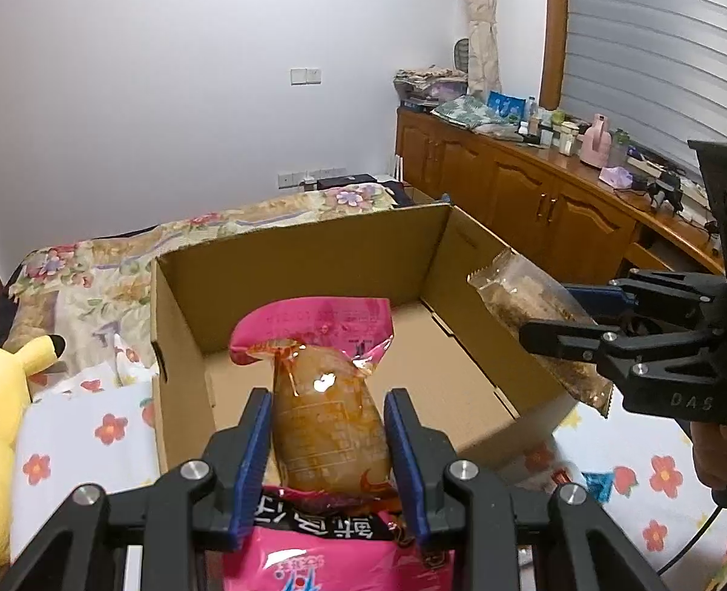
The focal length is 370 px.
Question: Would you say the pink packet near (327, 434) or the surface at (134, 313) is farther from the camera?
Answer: the surface at (134, 313)

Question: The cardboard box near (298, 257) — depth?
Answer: 35 cm

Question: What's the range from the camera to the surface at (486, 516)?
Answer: 6 cm

